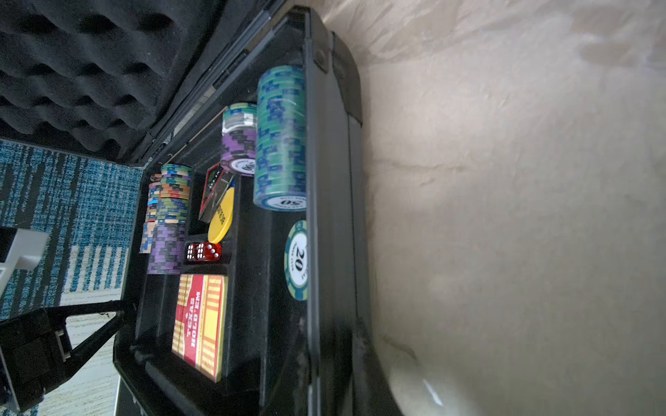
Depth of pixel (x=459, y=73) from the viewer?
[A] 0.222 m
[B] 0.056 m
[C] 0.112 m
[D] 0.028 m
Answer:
C
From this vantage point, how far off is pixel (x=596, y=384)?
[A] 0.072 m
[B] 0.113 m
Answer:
A
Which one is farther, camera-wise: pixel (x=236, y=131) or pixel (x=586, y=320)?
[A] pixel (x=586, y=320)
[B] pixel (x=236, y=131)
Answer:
B
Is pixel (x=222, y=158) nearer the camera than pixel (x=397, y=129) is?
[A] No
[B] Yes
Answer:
A
